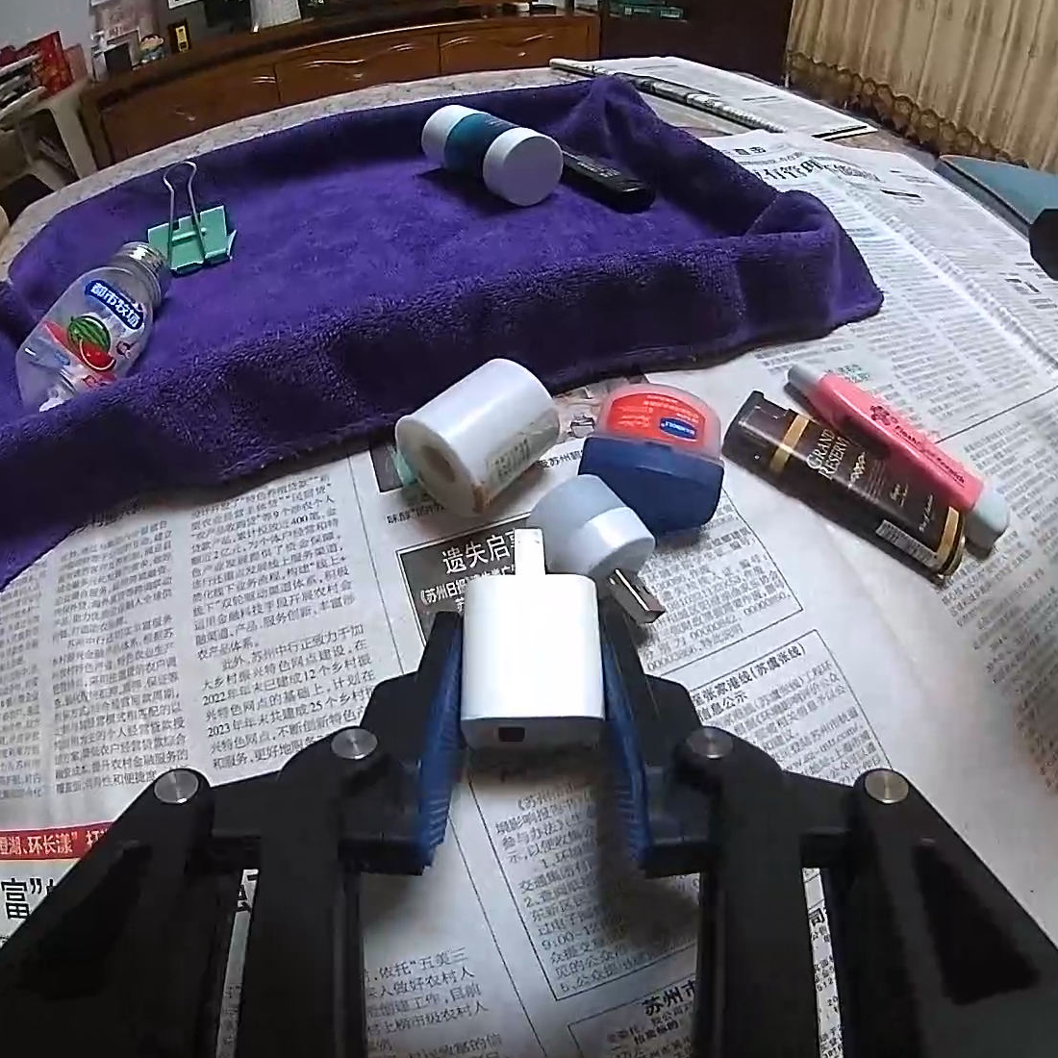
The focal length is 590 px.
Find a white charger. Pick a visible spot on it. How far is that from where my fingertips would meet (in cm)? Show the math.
Where the fingertips would meet: pixel (527, 637), depth ~ 13.1 cm
White charger: pixel (529, 622), depth ~ 10.5 cm
Ahead = object depth - fingertip depth = 10.5 - 13.1 = -2.6 cm
Right of the fingertips ~ 0.0 cm
Down from the fingertips ~ -1.0 cm
Distance = sqrt(ahead**2 + right**2 + down**2) = sqrt((-2.6)**2 + 0.0**2 + (-1.0)**2) = 2.8 cm
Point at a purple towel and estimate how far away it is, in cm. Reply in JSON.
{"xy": [374, 275], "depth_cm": 21.6}
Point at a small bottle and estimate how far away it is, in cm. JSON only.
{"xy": [91, 336], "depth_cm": 16.1}
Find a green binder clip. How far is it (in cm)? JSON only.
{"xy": [192, 240], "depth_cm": 22.5}
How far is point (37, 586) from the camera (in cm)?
13.2
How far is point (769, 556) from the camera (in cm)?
14.4
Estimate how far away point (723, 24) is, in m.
1.900
